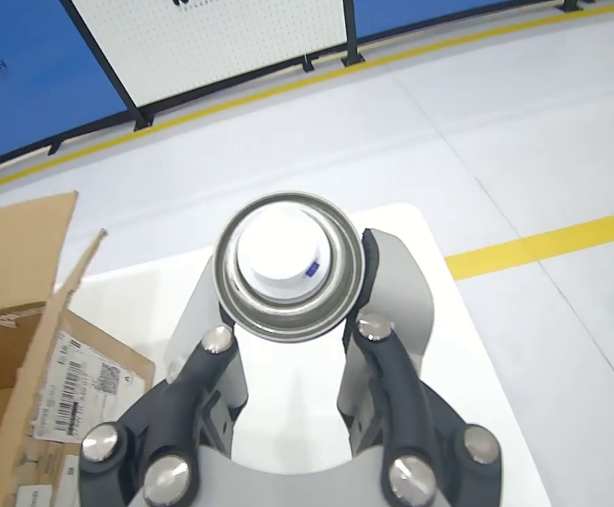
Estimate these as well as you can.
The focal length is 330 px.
Query: For this image, is the camera closer to the desk at (146,303) or not, when compared with the spot at (399,305)?
a. No
b. Yes
Result: a
Query: Estimate the camera's range to the spot at (289,65).
a. 84 inches
b. 49 inches
Result: a
Query: Relative to the camera, is the spot at (235,131) farther off than the can at (285,269)?
a. Yes
b. No
Result: a
Query: What depth would a depth sensor at the camera report for the spot at (490,228)?
a. 43 inches
b. 72 inches
Result: a
Query: Report the point-to-point distance between the desk at (146,303) and the can at (285,269).
a. 11 inches
b. 17 inches
Result: b
